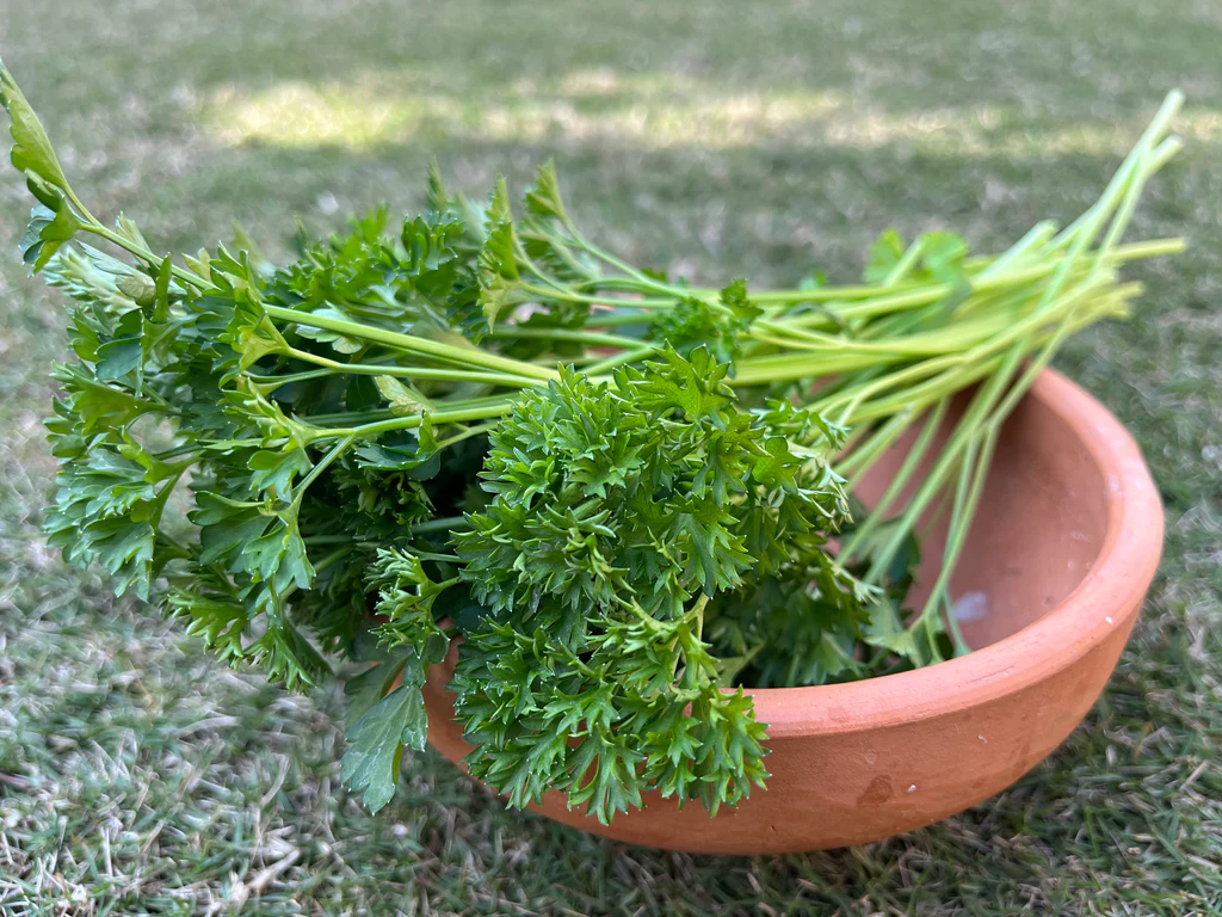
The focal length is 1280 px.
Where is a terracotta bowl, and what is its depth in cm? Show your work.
Location: (957, 708)
Edges: (676, 849), (1153, 494)
Size in pixels = √((1153 − 676)² + (849 − 494)²) = 595 px
True size ≈ 13.3 cm
Depth = focal length × true size / size in pixels = 1280 × 13.3 / 595 = 28.6 cm
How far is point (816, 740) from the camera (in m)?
0.267
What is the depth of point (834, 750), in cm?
26.9
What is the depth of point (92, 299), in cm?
28.4
